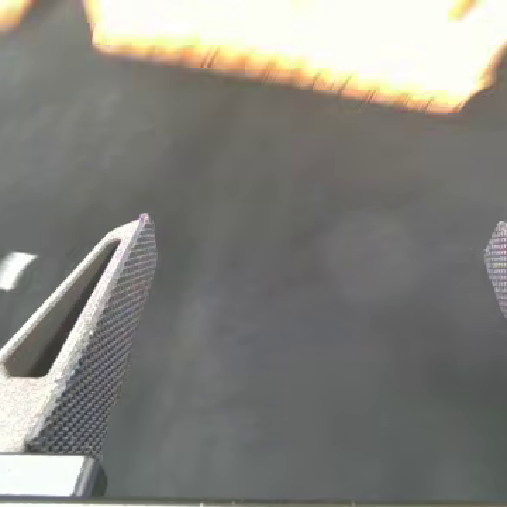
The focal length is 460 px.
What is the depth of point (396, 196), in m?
0.400
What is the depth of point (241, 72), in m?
0.459
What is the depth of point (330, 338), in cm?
33.6
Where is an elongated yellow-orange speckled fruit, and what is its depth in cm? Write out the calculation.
Position in the image: (404, 54)
Opposite edges: (137, 56), (499, 56)
Span in the image = 499 − 137 = 362 px
Real span ≈ 35.2 cm
Depth = focal length × real span ÷ span in the image = 460 × 35.2 ÷ 362 = 44.7 cm
